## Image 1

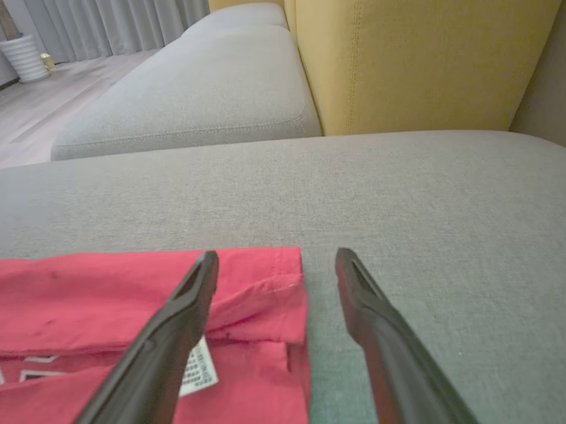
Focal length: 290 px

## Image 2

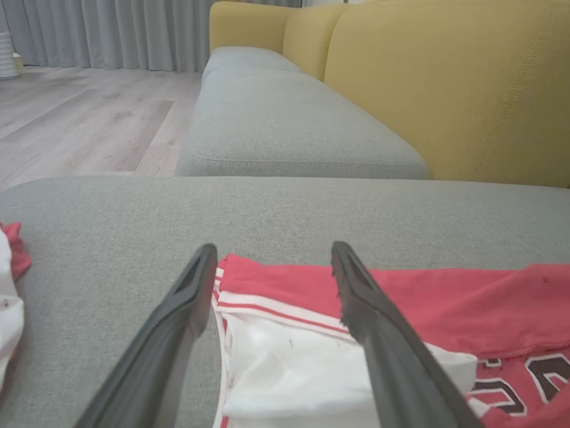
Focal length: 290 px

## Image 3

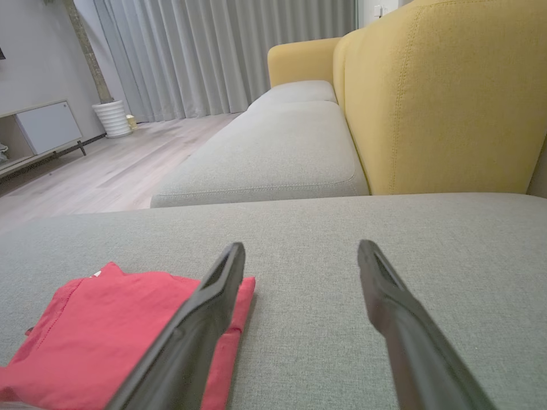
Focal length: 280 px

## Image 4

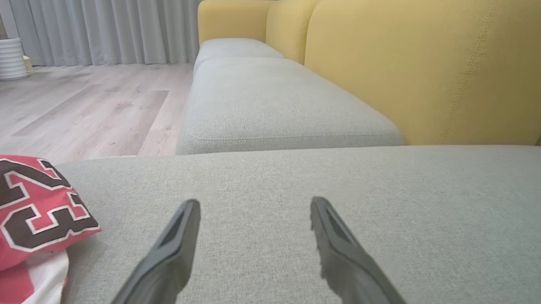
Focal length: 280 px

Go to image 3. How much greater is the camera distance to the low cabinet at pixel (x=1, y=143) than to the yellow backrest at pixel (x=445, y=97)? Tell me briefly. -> Just about 183.5 cm.
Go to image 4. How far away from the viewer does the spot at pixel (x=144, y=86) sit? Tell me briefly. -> Roughly 246.5 cm from the viewpoint.
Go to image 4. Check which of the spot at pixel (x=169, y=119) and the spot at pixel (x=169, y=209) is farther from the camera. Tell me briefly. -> The spot at pixel (x=169, y=119), by depth.
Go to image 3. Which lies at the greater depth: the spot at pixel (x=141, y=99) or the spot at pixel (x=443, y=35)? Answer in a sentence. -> I'd go with the spot at pixel (x=141, y=99).
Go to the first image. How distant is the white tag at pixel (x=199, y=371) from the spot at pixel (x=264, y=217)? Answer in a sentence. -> It's about 14.0 cm.
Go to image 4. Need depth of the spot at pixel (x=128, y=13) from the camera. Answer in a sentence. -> I'd estimate 328.5 cm.
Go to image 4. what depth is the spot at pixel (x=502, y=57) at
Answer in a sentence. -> That's 60.5 cm.
